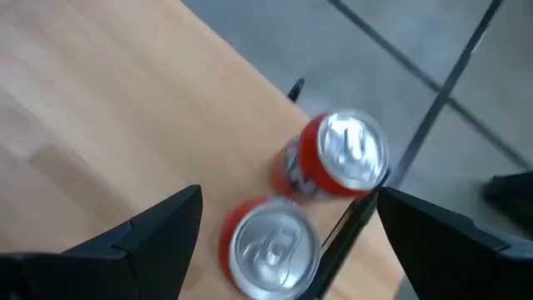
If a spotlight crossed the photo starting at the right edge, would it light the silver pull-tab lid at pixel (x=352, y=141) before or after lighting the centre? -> before
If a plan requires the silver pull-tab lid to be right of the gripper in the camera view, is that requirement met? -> yes
